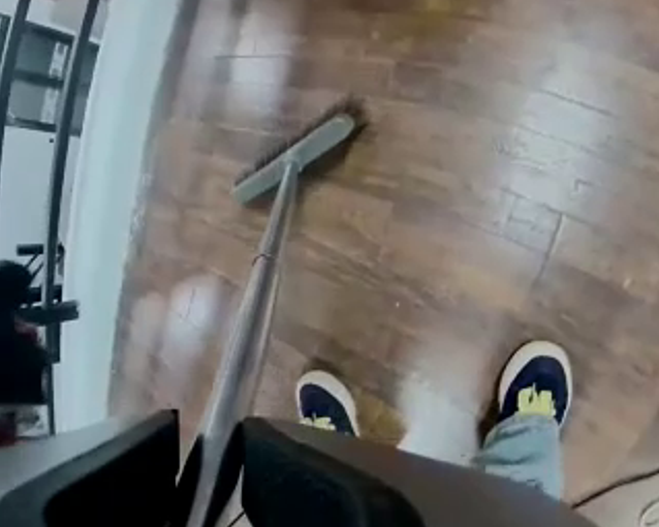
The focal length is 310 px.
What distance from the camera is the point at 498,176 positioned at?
37.4 centimetres

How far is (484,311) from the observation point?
0.39 meters

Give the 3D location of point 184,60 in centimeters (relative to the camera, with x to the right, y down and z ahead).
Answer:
(-29.1, -46.4, 58.9)

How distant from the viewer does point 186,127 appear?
0.59 m

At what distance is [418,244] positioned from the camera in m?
0.42

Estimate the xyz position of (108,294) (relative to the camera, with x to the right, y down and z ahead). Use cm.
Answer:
(-62.1, 9.0, 74.8)

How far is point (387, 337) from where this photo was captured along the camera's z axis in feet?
1.47

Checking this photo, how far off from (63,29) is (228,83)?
14.690 ft

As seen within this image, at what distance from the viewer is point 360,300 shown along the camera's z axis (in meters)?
0.46

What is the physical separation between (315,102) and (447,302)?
1.115ft

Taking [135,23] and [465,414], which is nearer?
[465,414]

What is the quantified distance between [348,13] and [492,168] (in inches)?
12.06

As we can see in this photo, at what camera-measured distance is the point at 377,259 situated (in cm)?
45.0

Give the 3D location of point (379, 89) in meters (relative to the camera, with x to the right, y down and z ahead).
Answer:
(0.078, -0.235, 0.425)

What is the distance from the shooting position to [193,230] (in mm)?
608

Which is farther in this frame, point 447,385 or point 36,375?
point 447,385

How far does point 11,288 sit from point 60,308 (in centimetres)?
82.4

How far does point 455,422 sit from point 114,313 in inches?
34.54

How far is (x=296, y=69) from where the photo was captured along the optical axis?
47.8cm

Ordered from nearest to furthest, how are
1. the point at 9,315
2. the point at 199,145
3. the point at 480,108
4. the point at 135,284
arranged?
the point at 9,315
the point at 480,108
the point at 199,145
the point at 135,284

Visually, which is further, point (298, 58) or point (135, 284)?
point (135, 284)

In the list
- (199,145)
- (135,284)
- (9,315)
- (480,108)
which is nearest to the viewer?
(9,315)

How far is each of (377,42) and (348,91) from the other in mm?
82
